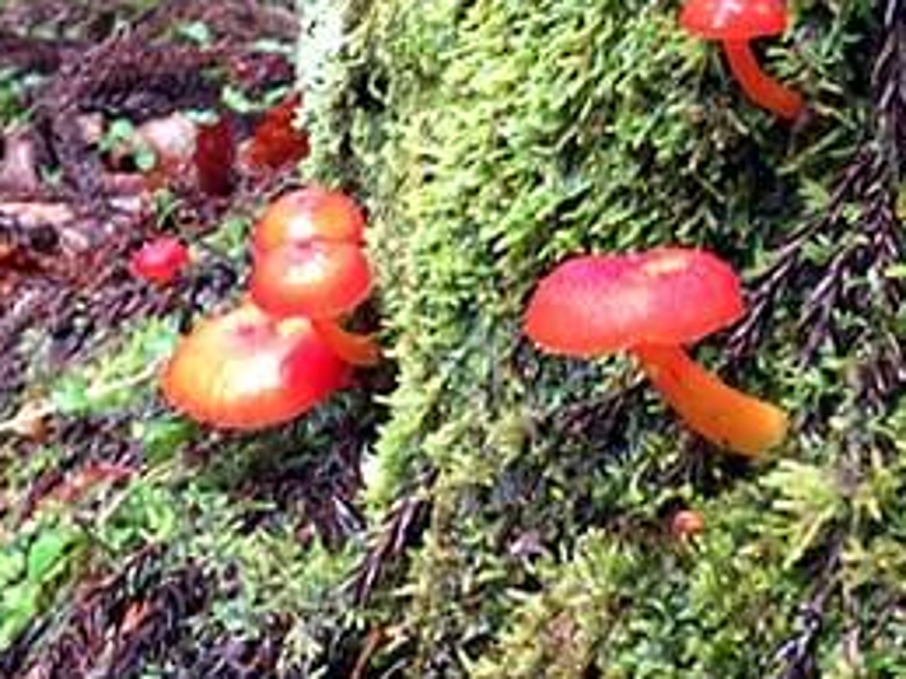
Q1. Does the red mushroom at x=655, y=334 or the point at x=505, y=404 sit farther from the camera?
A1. The point at x=505, y=404

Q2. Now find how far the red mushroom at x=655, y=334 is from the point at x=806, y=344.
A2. 0.024 metres

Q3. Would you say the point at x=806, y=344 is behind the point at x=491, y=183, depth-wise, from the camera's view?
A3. No

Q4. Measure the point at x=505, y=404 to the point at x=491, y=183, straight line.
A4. 0.033 metres

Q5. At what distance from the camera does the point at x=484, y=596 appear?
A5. 0.256 metres

